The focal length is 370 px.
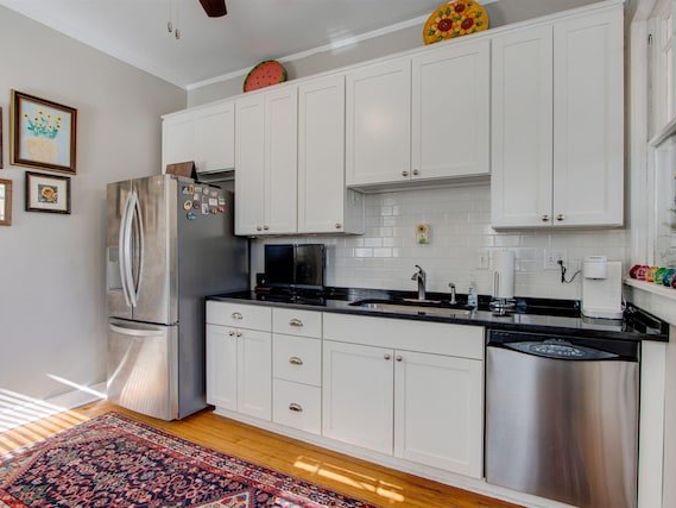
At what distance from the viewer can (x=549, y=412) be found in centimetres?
168

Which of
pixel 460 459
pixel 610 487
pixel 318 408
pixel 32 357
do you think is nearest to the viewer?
pixel 610 487

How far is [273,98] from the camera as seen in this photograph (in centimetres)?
288

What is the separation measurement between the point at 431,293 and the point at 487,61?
151 cm

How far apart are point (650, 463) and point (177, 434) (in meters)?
2.66

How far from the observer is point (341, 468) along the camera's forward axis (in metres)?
2.14

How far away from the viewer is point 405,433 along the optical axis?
204 cm

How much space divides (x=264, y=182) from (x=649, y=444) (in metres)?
2.74

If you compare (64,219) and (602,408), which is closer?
(602,408)

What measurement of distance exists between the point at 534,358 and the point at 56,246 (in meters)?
3.38

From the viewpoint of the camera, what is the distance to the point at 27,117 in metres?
2.74

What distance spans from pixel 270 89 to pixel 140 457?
2.70 metres

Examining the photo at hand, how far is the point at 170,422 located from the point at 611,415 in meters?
2.74

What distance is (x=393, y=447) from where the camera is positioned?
208cm

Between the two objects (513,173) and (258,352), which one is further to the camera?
(258,352)

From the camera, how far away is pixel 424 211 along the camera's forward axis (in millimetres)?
2663

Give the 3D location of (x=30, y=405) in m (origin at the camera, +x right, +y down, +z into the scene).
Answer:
(-2.28, 1.12, 2.76)

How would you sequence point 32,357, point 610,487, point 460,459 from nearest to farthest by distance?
point 610,487 < point 460,459 < point 32,357

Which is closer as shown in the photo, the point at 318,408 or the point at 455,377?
the point at 455,377

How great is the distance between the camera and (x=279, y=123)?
285 centimetres

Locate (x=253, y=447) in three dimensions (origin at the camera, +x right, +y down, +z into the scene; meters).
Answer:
(-0.54, 1.25, 2.38)

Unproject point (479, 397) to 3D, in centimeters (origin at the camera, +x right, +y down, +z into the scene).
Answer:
(71, 73, 184)

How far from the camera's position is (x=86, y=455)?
2302 millimetres
